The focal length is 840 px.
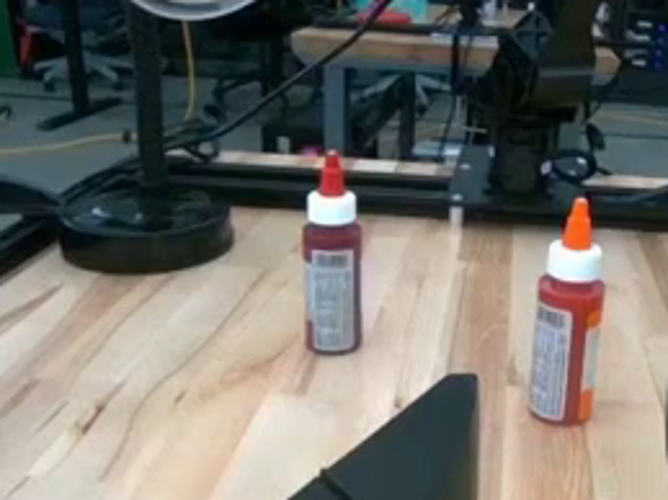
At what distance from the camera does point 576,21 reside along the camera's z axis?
648mm

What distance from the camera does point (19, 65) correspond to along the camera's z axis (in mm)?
4336

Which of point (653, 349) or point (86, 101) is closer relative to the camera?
point (653, 349)

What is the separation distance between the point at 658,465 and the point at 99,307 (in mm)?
373

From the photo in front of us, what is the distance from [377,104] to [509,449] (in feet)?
5.847

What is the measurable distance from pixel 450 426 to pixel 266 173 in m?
0.750

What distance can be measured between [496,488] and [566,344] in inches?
3.28

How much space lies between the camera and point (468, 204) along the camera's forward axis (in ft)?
2.409

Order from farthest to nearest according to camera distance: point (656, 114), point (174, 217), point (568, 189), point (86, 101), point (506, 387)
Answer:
point (86, 101), point (656, 114), point (568, 189), point (174, 217), point (506, 387)

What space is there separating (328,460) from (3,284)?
31.8 cm

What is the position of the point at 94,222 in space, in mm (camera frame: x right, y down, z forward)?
(-171, -19, 662)

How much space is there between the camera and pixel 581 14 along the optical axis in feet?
2.114

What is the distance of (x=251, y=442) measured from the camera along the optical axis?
16.90 inches

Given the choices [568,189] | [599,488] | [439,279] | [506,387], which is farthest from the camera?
[568,189]

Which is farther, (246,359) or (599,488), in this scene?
(246,359)

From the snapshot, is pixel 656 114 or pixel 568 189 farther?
pixel 656 114

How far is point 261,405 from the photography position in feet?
1.513

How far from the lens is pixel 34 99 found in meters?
4.340

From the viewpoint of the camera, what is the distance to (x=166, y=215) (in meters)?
0.675

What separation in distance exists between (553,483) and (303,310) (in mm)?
237

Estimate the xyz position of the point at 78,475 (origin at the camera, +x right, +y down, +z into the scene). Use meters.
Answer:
(-0.114, 0.104, 0.411)

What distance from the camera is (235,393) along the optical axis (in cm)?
47.8

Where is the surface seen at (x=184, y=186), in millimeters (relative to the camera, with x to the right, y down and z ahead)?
(-131, -57, 810)
